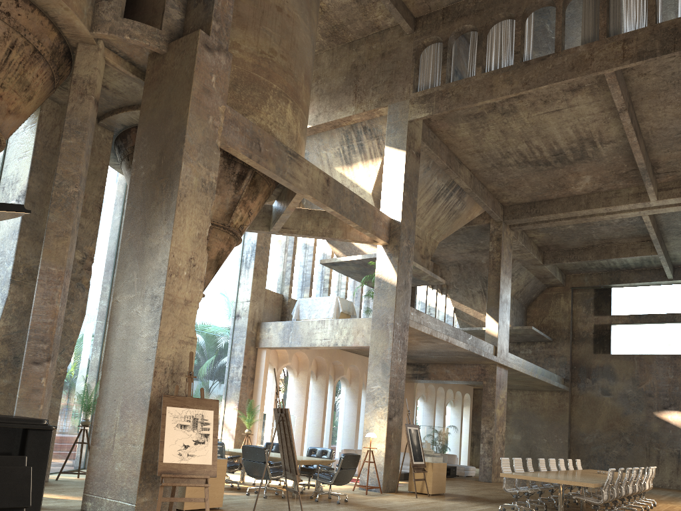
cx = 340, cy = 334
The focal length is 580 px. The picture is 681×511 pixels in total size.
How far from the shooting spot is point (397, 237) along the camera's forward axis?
13.7 m

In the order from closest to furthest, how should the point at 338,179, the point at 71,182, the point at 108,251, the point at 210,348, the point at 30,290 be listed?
the point at 71,182 → the point at 30,290 → the point at 338,179 → the point at 108,251 → the point at 210,348

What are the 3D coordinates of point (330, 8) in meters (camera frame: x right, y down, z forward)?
(-0.26, -8.10, 14.55)

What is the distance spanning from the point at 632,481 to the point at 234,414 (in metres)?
9.70

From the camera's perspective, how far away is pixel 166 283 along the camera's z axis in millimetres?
7361

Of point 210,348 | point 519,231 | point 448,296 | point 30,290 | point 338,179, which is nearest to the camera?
point 30,290

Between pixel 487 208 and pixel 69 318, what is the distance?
13.7 meters

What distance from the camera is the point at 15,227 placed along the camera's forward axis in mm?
9433

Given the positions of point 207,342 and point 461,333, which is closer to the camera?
point 461,333

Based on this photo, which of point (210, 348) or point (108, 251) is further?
point (210, 348)

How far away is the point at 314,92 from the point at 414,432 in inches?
380

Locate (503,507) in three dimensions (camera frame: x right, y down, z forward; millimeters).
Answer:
(3172, 3355, 11355)

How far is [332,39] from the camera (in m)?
15.7

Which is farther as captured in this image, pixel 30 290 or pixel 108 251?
pixel 108 251

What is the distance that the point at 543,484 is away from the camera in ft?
43.2

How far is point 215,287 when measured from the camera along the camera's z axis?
60461 mm

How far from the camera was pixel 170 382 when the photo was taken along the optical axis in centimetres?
738

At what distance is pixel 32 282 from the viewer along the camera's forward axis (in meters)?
9.49

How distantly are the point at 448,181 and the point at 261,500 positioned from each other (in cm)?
1198

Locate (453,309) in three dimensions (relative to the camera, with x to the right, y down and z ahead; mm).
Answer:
(5242, -1155, 27178)

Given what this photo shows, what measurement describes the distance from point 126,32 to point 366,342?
8327 mm

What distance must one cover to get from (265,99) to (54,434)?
22.8ft

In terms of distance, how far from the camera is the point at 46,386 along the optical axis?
7.54m
